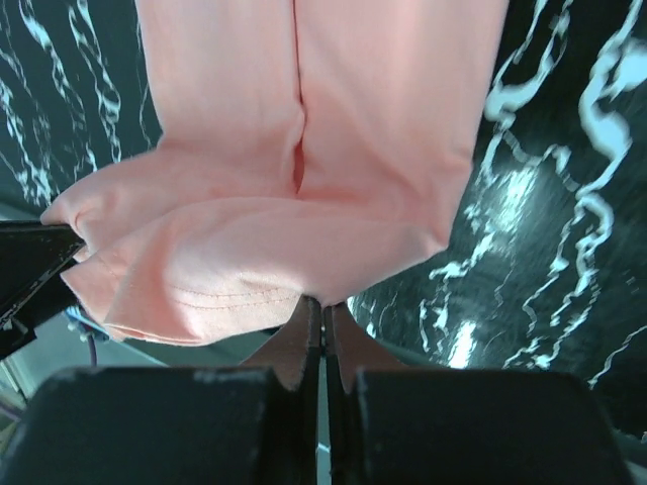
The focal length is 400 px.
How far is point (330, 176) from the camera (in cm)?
23.1
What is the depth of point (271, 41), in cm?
21.8
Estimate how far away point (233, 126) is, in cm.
24.9
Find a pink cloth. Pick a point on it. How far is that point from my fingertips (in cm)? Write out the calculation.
Where the fingertips would meet: pixel (322, 298), depth ~ 14.9 cm
Pink cloth: pixel (308, 167), depth ~ 23.6 cm
Forward = object depth - fingertip depth = 23.6 - 14.9 = 8.7 cm
Right of the fingertips ~ -0.9 cm
Down from the fingertips ~ -6.7 cm
Straight-line distance = sqrt(forward**2 + right**2 + down**2) = sqrt(8.7**2 + (-0.9)**2 + (-6.7)**2) = 11.0 cm
